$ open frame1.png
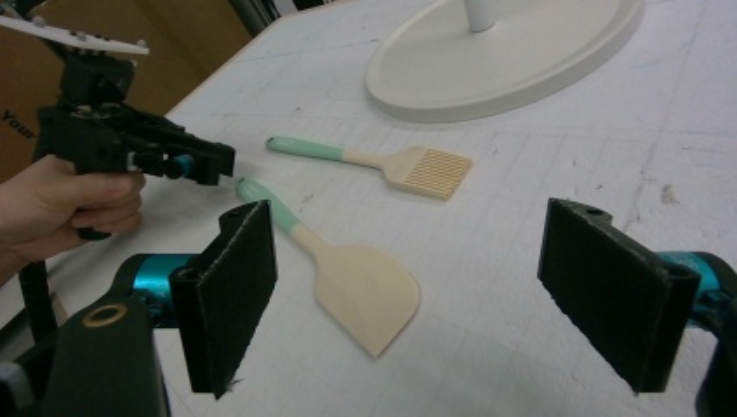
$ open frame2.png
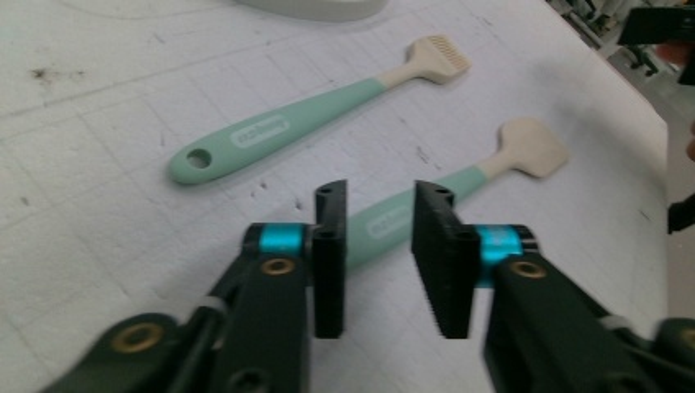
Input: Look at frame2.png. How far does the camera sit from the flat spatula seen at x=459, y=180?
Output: Roughly 17.1 cm.
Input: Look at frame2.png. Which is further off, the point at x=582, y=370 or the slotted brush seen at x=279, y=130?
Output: The slotted brush seen at x=279, y=130 lies farther out.
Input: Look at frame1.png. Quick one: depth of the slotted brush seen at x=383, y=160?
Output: Approximately 24.2 cm.
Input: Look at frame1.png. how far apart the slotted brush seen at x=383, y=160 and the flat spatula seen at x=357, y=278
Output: Looks like 8.4 cm.
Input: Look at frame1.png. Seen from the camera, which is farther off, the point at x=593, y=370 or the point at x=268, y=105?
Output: It's the point at x=268, y=105.
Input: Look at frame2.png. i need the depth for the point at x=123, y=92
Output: The point at x=123, y=92 sits about 11.8 cm away.
